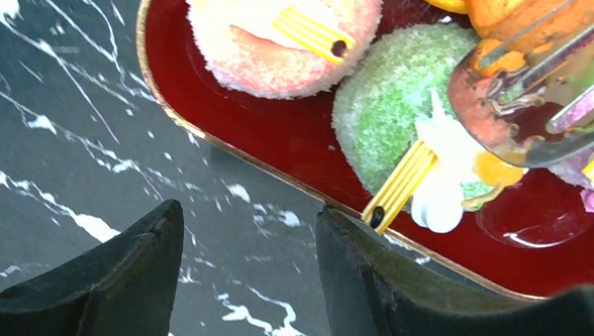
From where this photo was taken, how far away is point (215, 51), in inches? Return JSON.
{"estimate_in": 4.4}
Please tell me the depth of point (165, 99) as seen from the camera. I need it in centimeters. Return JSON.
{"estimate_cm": 14.7}
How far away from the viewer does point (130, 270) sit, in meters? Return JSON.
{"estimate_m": 0.086}
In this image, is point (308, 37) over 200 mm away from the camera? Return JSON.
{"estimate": false}
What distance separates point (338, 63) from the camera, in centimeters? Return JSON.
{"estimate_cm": 10.8}
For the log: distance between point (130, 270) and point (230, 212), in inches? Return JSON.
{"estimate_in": 3.4}
